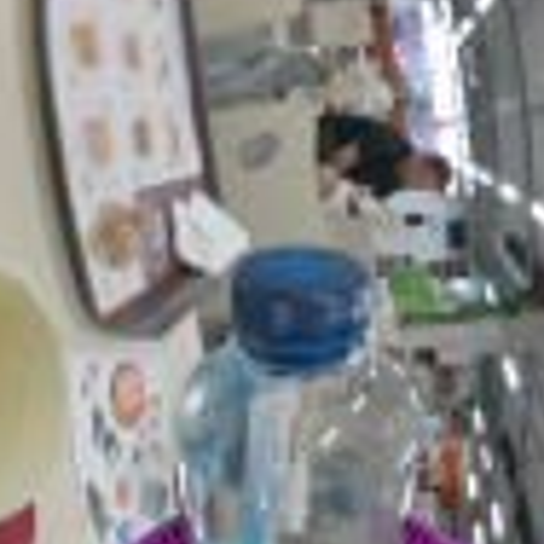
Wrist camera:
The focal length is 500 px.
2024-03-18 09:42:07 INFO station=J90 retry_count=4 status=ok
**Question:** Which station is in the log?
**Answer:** Station J90

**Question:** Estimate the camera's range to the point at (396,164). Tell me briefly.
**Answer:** The point at (396,164) is at a depth of 236.6 cm.

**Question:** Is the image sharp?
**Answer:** No, the image is blurry and low in resolution.

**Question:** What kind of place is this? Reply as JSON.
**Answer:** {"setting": "indoor eating area"}

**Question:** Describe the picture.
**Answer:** A sideways, blurry view shows a clear plastic bottle with a blue cap in front of a table with a menu-like board, with a person in dark clothing in the background.

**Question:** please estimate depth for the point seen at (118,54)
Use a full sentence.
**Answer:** The camera is separated from the point seen at (118,54) by 42.5 cm.

